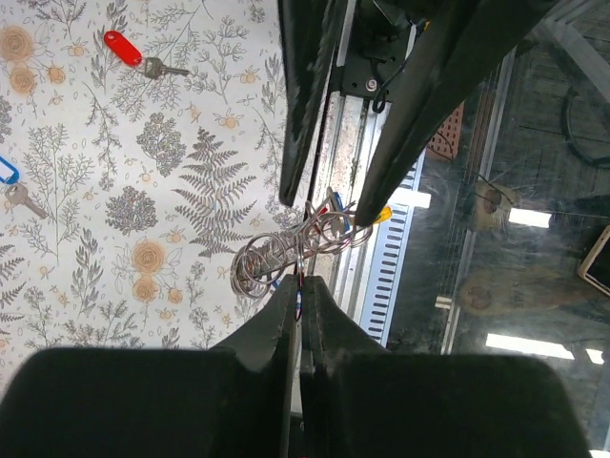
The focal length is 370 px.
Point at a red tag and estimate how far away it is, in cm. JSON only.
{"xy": [115, 40], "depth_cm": 42.6}
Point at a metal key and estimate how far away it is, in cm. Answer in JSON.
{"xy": [17, 196], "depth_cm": 44.0}
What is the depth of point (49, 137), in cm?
43.6
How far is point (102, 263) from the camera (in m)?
0.452
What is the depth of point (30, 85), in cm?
43.1
